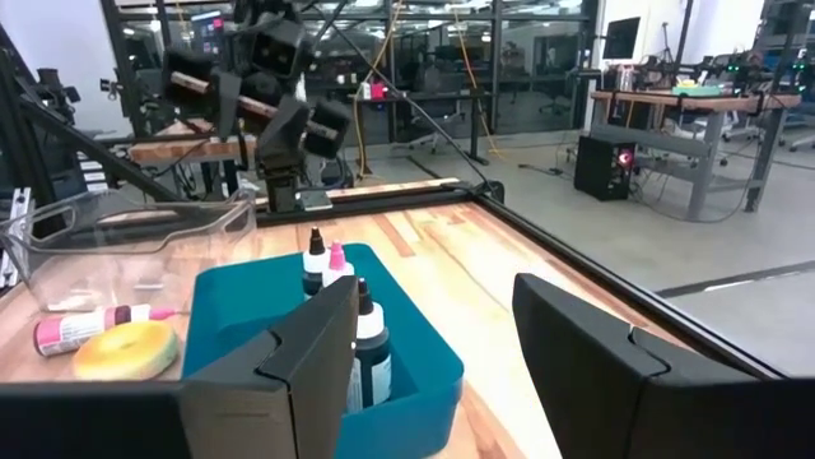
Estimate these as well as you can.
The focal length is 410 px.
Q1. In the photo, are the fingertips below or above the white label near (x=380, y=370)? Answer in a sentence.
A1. The fingertips appear above the white label near (x=380, y=370) in the photo.

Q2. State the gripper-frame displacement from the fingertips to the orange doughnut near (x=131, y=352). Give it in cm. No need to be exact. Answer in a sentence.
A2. The orange doughnut near (x=131, y=352) is 26 centimetres left, 18 centimetres down and 21 centimetres forward.

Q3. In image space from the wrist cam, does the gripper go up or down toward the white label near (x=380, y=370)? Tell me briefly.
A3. Needs to go down.

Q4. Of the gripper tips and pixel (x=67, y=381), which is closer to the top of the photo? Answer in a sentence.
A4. The gripper tips are nearer the top of the photo than pixel (x=67, y=381).

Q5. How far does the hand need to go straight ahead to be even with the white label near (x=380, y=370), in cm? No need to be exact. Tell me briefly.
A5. Roughly 15 centimetres.

